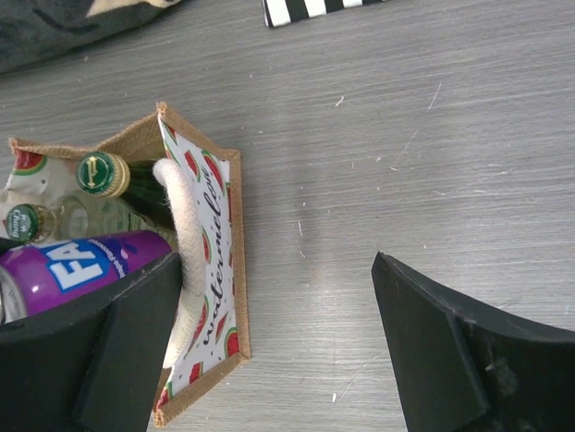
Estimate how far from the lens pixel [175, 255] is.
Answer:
Roughly 5.7 in
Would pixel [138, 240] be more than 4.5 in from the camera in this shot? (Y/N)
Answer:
Y
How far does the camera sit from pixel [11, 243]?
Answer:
Roughly 8.1 in
